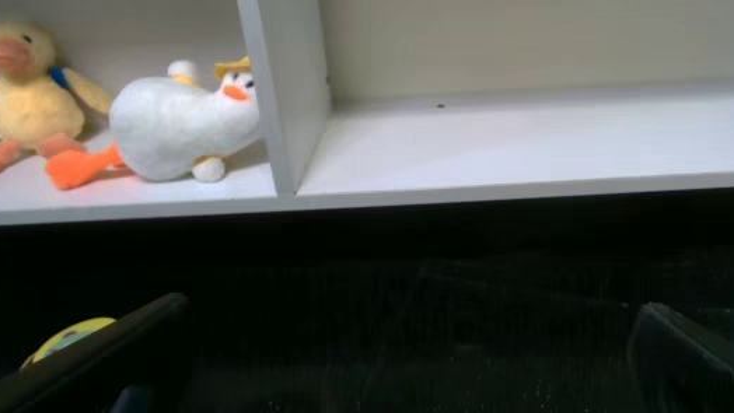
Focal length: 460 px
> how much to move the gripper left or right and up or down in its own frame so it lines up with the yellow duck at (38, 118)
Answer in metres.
left by 0.320 metres / down by 0.072 metres
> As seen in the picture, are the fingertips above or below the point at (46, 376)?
above
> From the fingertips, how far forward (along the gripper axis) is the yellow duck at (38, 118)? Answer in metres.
0.275 metres
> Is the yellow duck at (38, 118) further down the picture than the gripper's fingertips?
no
